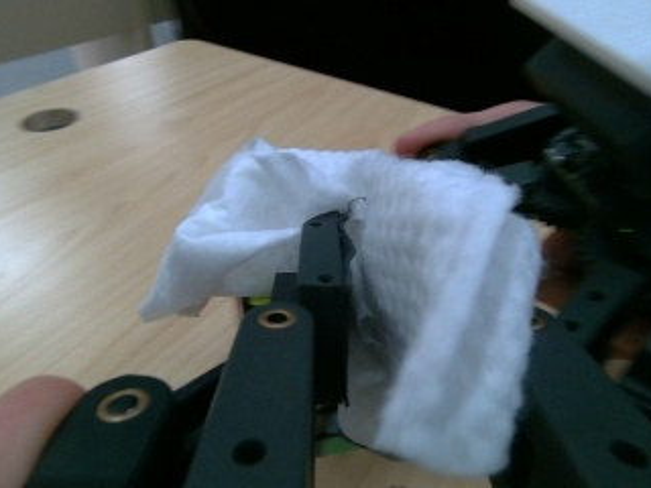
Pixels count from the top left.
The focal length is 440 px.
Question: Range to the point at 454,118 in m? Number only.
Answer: 0.166

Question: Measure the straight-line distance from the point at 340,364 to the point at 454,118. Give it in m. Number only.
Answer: 0.118

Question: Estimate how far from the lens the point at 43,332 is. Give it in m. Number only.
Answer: 0.229

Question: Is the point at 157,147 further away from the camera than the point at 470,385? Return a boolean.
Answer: true

